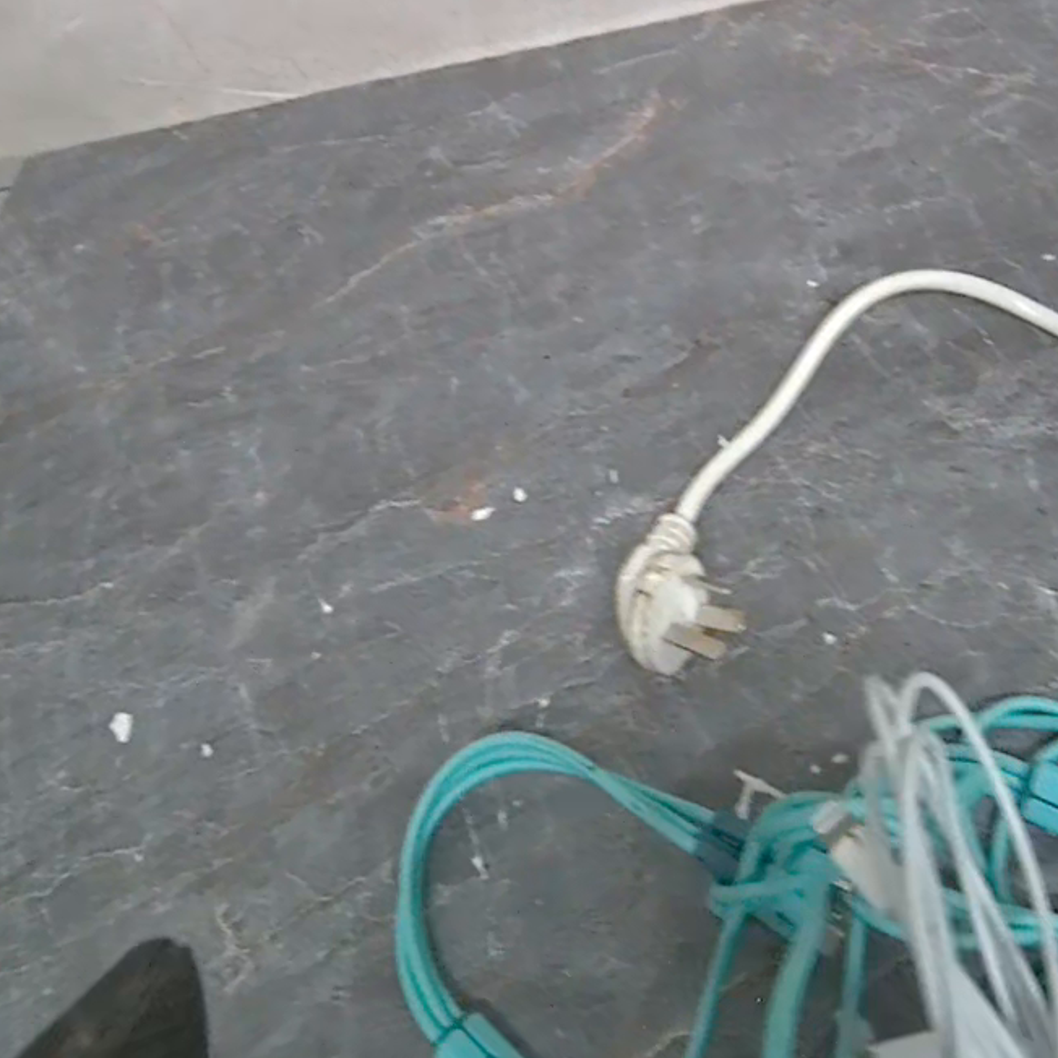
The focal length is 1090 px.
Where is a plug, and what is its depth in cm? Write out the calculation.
Position in the image: (674, 619)
Edges: (638, 546), (697, 656)
Size in pixels = sqrt((697 - 638)^2 + (656 - 546)^2) = 125 px
Physical size ≈ 3.4 cm
Depth = focal length * physical size / size in pixels = 1090 * 3.4 / 125 = 29.6 cm
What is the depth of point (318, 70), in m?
0.590
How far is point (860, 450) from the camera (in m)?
0.364
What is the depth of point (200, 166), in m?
0.544
